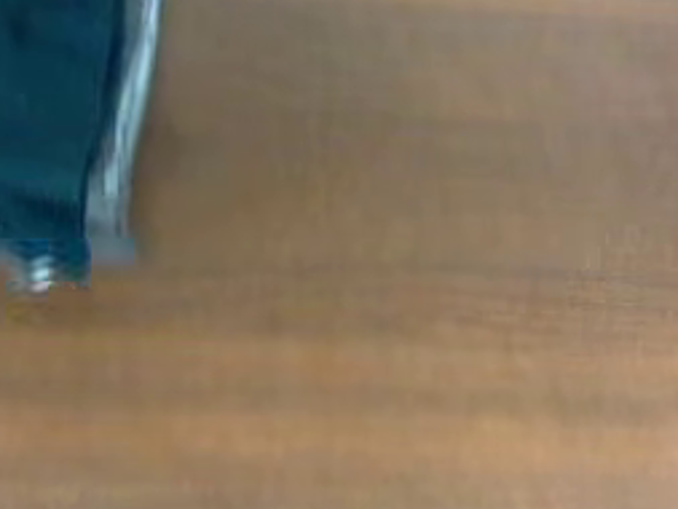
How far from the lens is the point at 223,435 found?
0.50m

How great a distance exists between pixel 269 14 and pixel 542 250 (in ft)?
0.86

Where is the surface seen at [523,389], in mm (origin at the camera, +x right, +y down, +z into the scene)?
(113, 85, 560)

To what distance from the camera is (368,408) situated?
0.53m

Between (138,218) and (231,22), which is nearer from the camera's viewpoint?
(138,218)

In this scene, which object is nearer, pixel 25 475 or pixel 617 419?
pixel 25 475

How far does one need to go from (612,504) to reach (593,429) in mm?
46

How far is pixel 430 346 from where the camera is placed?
21.98 inches

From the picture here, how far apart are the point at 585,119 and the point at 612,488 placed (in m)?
0.28

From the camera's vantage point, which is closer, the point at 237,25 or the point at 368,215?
the point at 368,215

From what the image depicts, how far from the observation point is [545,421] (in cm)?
55.3

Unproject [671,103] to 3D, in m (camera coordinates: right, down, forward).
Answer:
(0.248, -0.114, 0.701)

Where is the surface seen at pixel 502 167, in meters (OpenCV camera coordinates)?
(0.112, -0.061, 0.637)

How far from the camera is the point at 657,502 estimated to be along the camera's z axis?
0.55 meters

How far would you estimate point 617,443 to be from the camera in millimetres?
558

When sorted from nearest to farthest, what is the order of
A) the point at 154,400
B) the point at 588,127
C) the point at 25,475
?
the point at 25,475 → the point at 154,400 → the point at 588,127

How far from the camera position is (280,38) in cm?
64.7

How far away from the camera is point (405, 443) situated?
0.53 metres

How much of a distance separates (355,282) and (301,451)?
4.66 inches

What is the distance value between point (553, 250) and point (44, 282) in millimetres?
338

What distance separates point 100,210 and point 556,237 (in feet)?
1.01

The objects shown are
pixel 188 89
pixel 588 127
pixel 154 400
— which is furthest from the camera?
pixel 588 127

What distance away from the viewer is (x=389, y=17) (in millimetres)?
680
